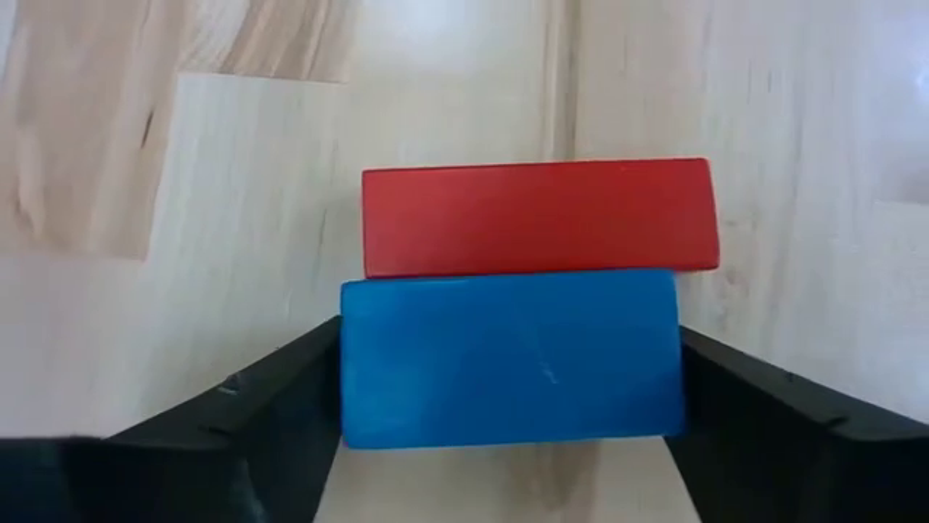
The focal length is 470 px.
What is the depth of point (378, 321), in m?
0.083
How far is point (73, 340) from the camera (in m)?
0.109
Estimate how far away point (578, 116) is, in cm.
11.8
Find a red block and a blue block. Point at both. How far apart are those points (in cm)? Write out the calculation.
Red block: pixel (540, 217), depth ≈ 9.8 cm
Blue block: pixel (511, 356), depth ≈ 8.3 cm
Gap in the image plane ≈ 2.7 cm
Depth gap = 9.8 - 8.3 = 1.5 cm
Total distance = sqrt(gap in the image plane^2 + depth gap^2) = sqrt(2.7^2 + 1.5^2) = 3.1 cm
